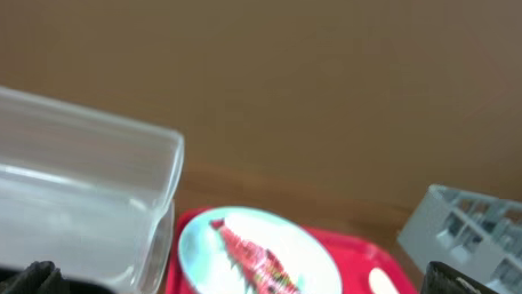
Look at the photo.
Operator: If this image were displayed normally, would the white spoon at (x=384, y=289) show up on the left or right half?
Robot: right
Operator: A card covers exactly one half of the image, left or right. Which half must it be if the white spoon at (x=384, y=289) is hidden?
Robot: right
